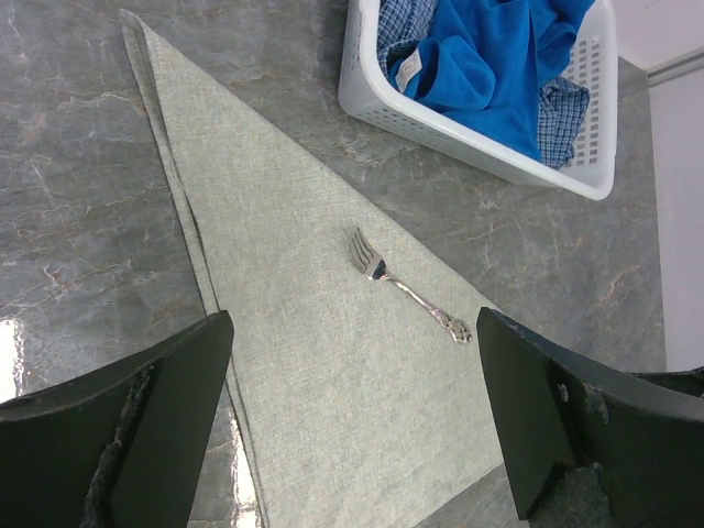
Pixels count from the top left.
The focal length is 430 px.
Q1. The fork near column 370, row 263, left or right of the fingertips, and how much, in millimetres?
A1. right by 13 millimeters

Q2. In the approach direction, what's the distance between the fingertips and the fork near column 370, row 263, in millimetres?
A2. 184 millimeters

